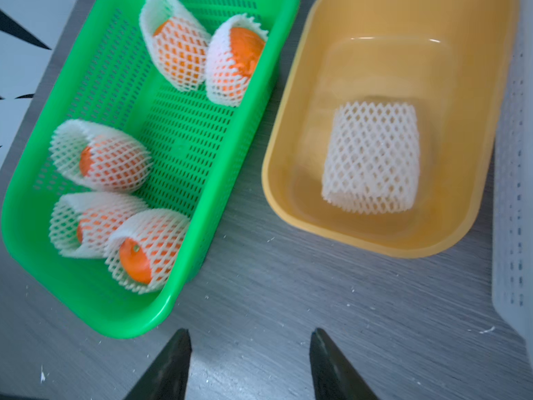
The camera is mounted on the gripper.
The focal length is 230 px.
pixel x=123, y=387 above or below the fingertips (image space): below
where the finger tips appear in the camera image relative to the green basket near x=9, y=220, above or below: below
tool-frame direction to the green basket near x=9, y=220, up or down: down
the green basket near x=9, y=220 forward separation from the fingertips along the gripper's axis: 17.1 cm
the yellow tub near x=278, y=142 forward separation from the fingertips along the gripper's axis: 16.4 cm
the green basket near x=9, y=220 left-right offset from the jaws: left by 29.1 cm
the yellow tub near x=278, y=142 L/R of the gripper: right
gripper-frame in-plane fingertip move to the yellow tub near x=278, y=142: right by 2.2 cm, up by 4.1 cm
